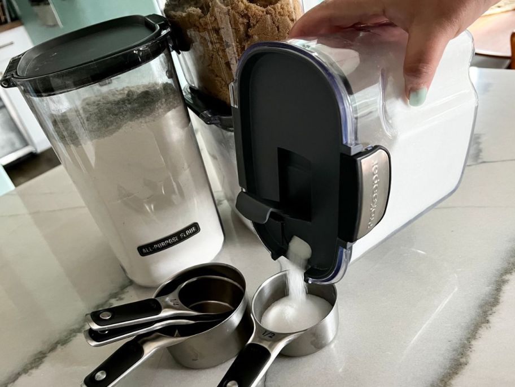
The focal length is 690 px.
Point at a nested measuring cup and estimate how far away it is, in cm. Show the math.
Position in the image: (175, 304)
Opposite edges: (88, 322), (244, 291)
Span in the image = sqrt((244 - 88)^2 + (322 - 291)^2) = 159 px
Real span ≈ 13.7 cm
Distance from the camera = focal length * real span / span in the image = 690 * 13.7 / 159 = 59.5 cm
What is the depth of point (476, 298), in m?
0.60
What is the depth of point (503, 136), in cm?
80.8
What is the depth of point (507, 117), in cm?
84.2
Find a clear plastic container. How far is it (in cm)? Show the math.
Position in the image: (398, 122)
Opposite edges: (373, 27), (432, 205)
Span in the image = sqrt((432 - 373)^2 + (205 - 27)^2) = 188 px
Real span ≈ 15.1 cm
Distance from the camera = focal length * real span / span in the image = 690 * 15.1 / 188 = 55.4 cm
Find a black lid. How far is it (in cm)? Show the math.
Position in the image: (300, 157)
Opposite edges: (268, 42), (334, 281)
Span in the image = sqrt((334 - 268)^2 + (281 - 42)^2) = 248 px
Real span ≈ 19.5 cm
Distance from the camera = focal length * real span / span in the image = 690 * 19.5 / 248 = 54.3 cm
